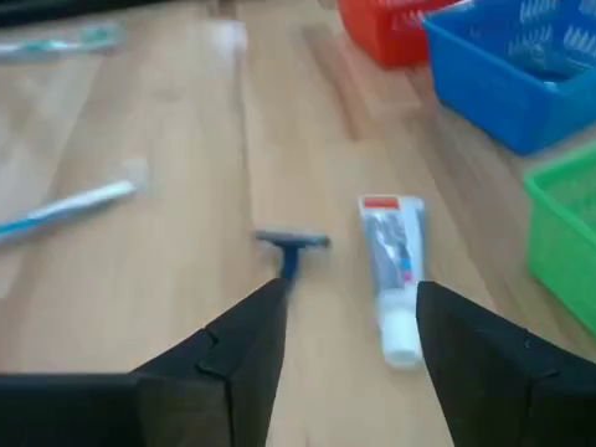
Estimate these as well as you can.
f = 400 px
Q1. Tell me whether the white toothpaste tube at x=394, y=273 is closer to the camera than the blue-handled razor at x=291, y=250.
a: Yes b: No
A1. a

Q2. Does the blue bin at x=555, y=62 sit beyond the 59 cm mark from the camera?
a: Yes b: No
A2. b

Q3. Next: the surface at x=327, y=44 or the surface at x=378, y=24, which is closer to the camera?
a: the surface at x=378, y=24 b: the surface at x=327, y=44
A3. a

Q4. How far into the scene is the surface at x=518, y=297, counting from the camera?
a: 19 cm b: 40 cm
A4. a

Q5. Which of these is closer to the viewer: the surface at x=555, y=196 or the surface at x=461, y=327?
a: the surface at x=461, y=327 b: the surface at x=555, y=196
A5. a

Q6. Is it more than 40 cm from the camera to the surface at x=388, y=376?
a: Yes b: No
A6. b

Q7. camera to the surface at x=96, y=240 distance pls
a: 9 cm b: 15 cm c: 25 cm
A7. c

